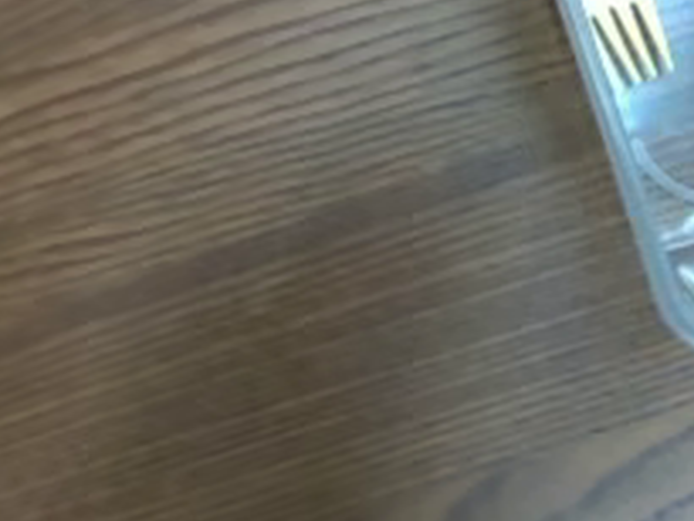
[INFO] pixel (655,370) camera range: 326 mm.
[INFO] pixel (245,343) camera range: 338 mm.
[INFO] pixel (258,15) camera range: 327 mm.
[INFO] pixel (218,438) camera range: 342 mm.
